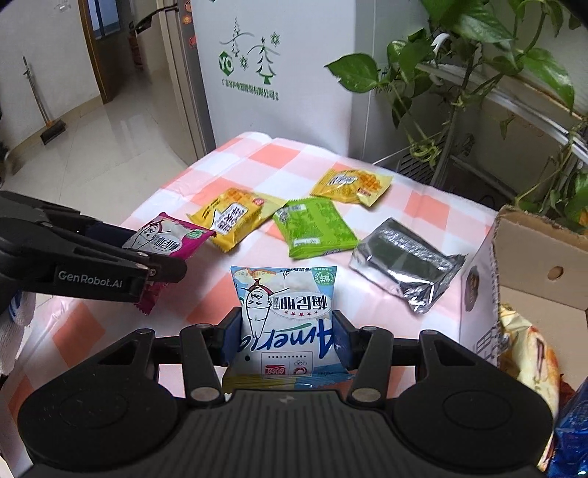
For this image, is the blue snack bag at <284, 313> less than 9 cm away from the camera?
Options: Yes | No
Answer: No
